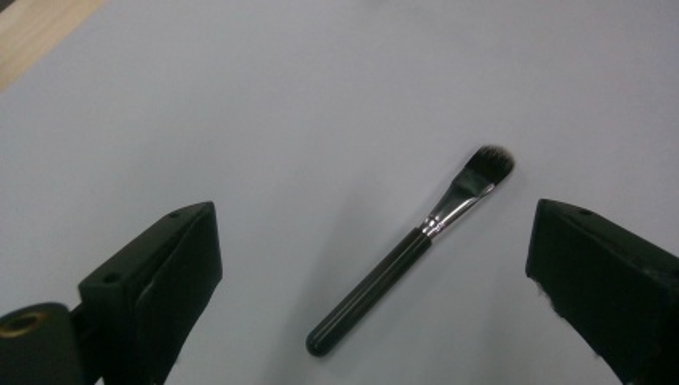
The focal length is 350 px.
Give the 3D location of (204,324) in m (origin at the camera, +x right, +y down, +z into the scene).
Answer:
(-0.065, 0.063, 0.165)

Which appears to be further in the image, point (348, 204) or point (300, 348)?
point (348, 204)

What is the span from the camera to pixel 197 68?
0.22 meters

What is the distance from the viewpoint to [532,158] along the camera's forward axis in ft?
0.62

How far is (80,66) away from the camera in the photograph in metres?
0.23

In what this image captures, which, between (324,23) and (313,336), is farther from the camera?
(324,23)

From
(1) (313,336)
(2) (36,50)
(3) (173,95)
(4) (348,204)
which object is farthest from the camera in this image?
(2) (36,50)

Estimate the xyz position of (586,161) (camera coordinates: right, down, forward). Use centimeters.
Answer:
(13.5, -1.7, 18.8)

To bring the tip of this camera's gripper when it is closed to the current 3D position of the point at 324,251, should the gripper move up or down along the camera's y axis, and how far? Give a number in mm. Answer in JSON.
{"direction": "down", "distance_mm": 22}

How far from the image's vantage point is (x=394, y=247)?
175 millimetres

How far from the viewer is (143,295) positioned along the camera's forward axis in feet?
0.20

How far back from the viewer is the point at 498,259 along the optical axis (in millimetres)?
171

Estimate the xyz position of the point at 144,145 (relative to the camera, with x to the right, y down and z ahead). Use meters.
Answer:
(-0.115, -0.028, 0.204)

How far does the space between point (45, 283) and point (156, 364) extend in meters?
0.16

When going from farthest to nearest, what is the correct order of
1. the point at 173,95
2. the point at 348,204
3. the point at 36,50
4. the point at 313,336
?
the point at 36,50
the point at 173,95
the point at 348,204
the point at 313,336

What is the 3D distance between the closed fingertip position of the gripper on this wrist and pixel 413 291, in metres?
0.07

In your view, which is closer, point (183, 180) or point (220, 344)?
point (220, 344)

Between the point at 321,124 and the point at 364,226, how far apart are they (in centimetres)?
6.7

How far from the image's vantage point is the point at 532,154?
191 mm

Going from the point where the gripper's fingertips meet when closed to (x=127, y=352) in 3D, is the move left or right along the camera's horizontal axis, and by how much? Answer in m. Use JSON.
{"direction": "left", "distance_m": 0.047}

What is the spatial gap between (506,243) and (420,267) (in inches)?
1.79

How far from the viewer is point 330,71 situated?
21.8cm

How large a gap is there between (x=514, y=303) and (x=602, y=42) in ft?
0.58

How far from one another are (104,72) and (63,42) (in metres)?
0.04

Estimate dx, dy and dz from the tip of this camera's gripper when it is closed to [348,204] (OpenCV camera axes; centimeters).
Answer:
(-0.5, -0.1, 7.1)

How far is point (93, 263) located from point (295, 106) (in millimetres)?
137

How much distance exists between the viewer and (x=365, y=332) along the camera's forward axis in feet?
0.53
